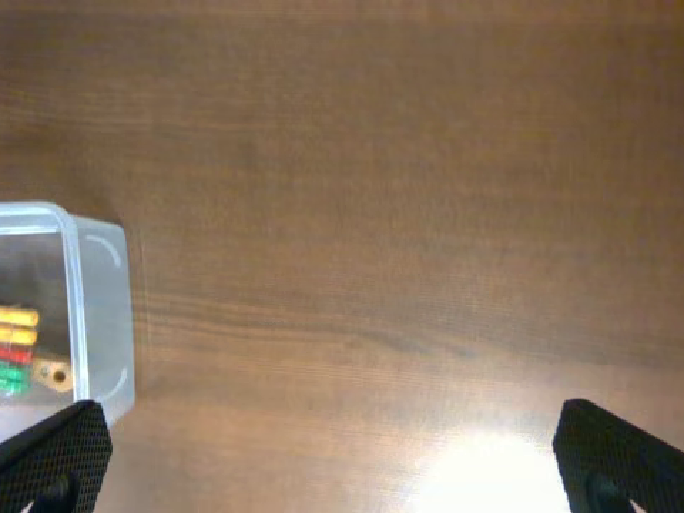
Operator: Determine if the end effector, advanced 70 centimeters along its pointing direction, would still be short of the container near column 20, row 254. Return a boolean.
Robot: False
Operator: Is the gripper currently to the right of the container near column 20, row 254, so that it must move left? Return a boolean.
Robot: True
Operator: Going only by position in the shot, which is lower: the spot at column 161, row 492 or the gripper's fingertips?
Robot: The spot at column 161, row 492
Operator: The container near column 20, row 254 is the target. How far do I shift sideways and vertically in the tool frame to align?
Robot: 27.5 centimeters to the left, 9.9 centimeters down
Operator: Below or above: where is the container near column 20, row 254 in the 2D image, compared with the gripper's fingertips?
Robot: Above
